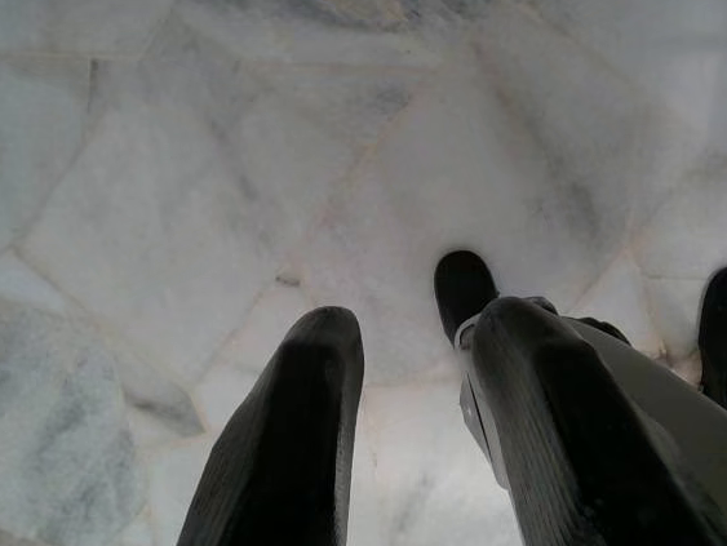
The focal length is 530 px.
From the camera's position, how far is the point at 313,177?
657 millimetres

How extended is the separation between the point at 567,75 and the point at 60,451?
82.1 cm

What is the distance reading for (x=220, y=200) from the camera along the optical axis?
26.63 inches

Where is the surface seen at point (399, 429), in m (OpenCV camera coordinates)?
(0.046, 0.196, 0.650)

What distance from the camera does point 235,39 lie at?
2.188 ft

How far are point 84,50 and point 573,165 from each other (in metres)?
0.64

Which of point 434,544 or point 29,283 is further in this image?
point 29,283

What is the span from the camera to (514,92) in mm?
622

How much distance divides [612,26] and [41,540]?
1.00 meters

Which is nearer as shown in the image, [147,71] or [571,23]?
[571,23]

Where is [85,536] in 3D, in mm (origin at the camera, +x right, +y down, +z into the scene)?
(-382, 364, 723)

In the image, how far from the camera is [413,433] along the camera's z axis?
0.65 meters

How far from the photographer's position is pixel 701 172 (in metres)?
0.60

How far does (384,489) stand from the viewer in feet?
2.15

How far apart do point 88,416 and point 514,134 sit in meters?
0.67

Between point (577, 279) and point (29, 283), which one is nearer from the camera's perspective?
point (577, 279)

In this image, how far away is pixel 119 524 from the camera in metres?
0.71

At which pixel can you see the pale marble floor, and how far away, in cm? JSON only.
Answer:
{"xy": [158, 172], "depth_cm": 68.8}
